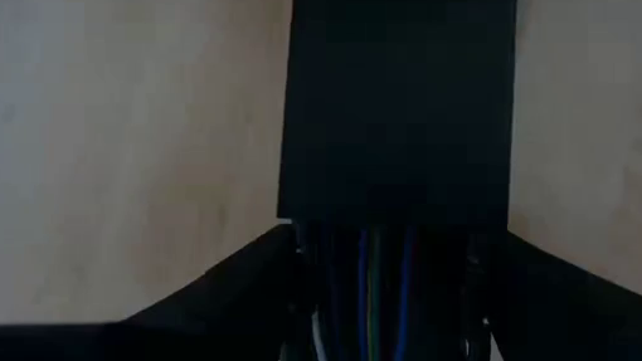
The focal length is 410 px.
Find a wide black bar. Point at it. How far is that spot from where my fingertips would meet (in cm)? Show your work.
Where the fingertips would meet: pixel (387, 243), depth ≈ 11.0 cm
Wide black bar: pixel (398, 142), depth ≈ 9.2 cm
Ahead = object depth − fingertip depth = 9.2 − 11.0 = -1.8 cm
Right of the fingertips ≈ 0.1 cm
Down from the fingertips ≈ -2.6 cm
Total distance = √(ahead² + right² + down²) = √((-1.8)² + 0.1² + (-2.6)²) = 3.2 cm
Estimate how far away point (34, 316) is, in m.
0.143
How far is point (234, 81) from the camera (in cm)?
14.3
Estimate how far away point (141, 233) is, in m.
0.142
